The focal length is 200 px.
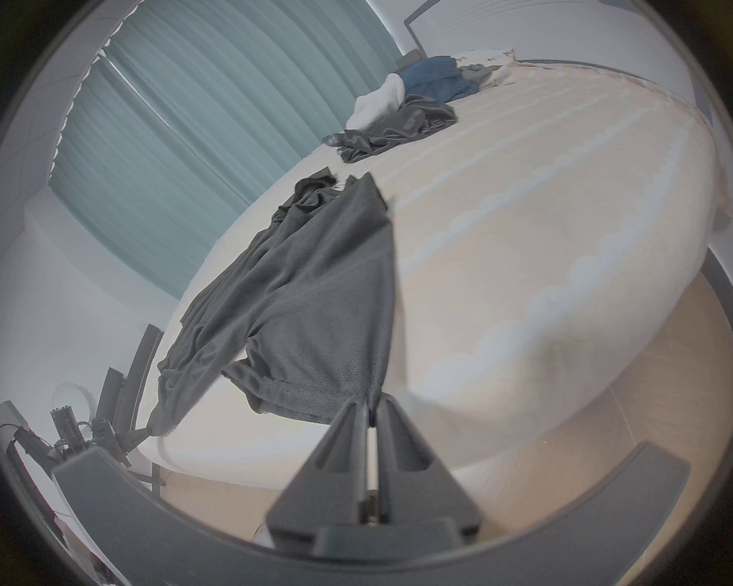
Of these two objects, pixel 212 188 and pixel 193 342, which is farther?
pixel 212 188

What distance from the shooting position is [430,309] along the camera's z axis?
10.6 cm

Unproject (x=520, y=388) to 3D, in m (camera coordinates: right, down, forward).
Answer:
(0.069, 0.042, 0.068)

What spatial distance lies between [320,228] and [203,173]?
73.04 inches

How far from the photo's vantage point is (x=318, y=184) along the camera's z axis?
31.3cm

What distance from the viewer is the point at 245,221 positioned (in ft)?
2.541

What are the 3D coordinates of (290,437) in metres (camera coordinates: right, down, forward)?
(-0.049, 0.095, 0.107)

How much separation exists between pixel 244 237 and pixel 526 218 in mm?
664

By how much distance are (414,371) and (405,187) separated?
182mm

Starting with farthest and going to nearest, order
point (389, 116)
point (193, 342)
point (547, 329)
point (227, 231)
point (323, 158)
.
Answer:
1. point (227, 231)
2. point (323, 158)
3. point (389, 116)
4. point (193, 342)
5. point (547, 329)

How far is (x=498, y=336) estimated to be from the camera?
0.081 metres

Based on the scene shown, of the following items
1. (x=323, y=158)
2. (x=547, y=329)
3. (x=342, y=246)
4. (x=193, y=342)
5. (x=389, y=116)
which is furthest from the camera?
(x=323, y=158)

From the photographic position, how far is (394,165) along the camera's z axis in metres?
0.240

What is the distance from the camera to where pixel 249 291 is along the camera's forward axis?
0.217m

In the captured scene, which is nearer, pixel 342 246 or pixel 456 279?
pixel 456 279

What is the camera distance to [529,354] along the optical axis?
7.1 cm

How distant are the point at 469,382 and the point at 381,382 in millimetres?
42

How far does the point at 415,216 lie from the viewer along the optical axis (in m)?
0.156

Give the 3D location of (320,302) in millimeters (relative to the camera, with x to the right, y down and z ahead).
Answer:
(-33, 7, 141)

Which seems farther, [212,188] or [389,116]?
[212,188]

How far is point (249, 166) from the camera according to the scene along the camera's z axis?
1267 millimetres

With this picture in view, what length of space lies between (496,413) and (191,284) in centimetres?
135.4

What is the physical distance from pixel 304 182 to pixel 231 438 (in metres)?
0.357
